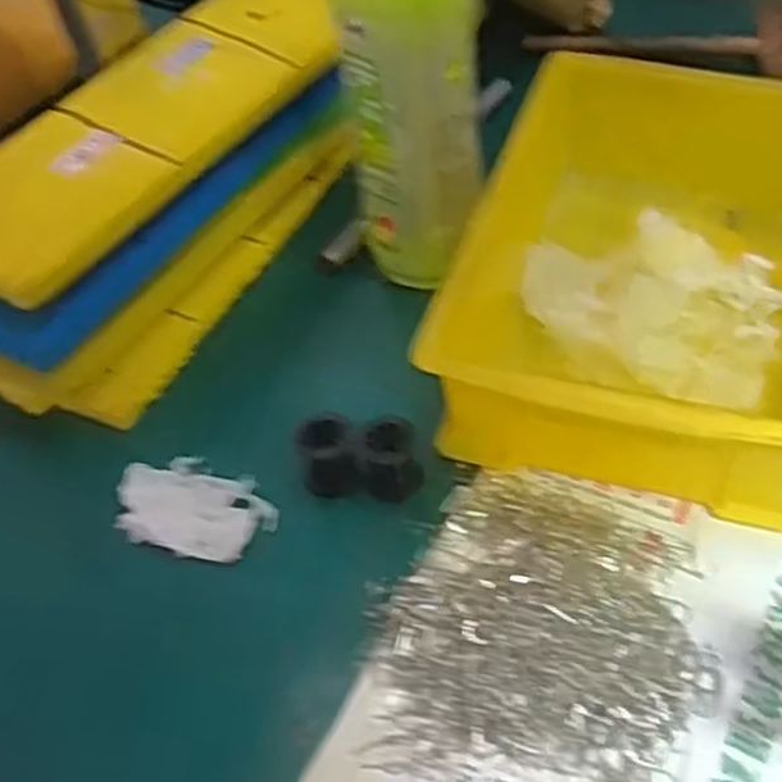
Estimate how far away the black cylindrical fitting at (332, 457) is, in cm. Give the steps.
Endpoints: (327, 415), (327, 499)
Real span ≈ 3.9 cm
Span in pixels = 499 − 415 = 84 px
Focal length ≈ 960 px
Depth = focal length × real span / span in pixels = 960 × 3.9 / 84 = 44.6 cm
